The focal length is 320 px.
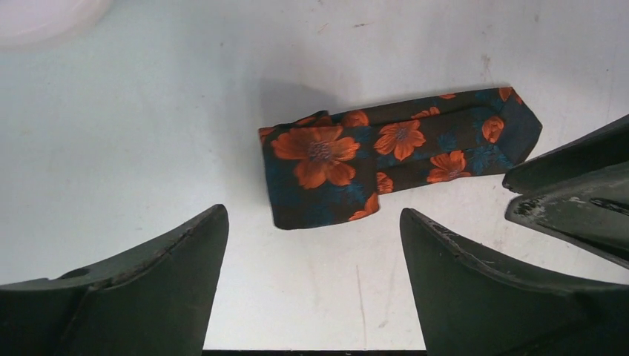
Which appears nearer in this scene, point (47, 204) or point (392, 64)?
point (47, 204)

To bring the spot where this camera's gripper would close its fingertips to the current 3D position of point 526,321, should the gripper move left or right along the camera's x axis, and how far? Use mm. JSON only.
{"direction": "right", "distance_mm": 43}

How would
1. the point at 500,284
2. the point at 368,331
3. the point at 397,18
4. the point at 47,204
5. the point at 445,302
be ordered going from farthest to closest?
the point at 368,331 > the point at 397,18 > the point at 47,204 > the point at 445,302 > the point at 500,284

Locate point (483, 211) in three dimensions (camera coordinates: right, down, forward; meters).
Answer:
(0.156, 0.030, 0.296)

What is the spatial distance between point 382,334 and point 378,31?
25.2 centimetres

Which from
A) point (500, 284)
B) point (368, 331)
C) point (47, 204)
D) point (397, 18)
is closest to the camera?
point (500, 284)

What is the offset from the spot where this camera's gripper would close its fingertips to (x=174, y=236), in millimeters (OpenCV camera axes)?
(-44, 2, -45)

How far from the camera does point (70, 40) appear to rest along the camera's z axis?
0.189 m

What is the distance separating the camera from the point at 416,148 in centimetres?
25.3

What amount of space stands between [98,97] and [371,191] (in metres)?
0.181

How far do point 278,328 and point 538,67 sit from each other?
1.087ft

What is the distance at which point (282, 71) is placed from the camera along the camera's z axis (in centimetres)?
22.9

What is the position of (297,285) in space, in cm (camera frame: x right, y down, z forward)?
(-1.5, 8.3, 24.8)

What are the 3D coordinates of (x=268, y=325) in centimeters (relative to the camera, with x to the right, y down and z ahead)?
(-3.7, 11.3, 24.4)

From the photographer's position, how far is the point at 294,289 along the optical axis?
248 millimetres

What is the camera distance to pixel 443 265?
9.9 cm

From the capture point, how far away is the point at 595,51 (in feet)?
1.048

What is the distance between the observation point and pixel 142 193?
209 millimetres

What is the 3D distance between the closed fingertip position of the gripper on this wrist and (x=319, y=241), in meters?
0.105

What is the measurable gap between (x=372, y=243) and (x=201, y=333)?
0.172m

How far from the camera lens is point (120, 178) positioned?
0.204 meters

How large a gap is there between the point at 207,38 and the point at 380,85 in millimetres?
131

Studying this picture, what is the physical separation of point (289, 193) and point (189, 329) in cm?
9.8

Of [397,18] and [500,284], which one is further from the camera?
[397,18]

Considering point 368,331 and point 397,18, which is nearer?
point 397,18

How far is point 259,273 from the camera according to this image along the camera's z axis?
9.38 inches

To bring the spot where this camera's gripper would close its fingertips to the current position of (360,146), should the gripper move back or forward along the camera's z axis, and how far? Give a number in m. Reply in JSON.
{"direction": "forward", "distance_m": 0.051}
